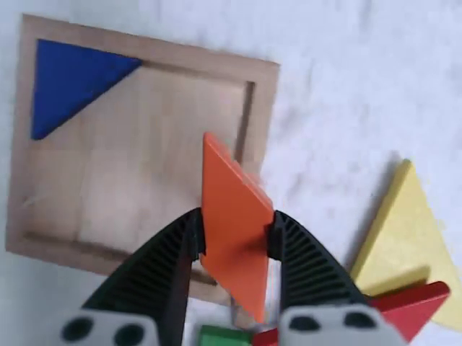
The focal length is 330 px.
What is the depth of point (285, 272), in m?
0.094
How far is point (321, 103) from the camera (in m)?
0.163
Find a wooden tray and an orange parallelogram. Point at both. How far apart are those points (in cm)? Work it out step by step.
Wooden tray: at (265, 101), depth ≈ 16.3 cm
Orange parallelogram: at (232, 252), depth ≈ 13.5 cm
Gap across the image ≈ 7.0 cm
Depth gap = 16.3 - 13.5 = 2.8 cm
Total distance = sqrt(gap across the image^2 + depth gap^2) = sqrt(7.0^2 + 2.8^2) = 7.5 cm
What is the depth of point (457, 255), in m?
0.170
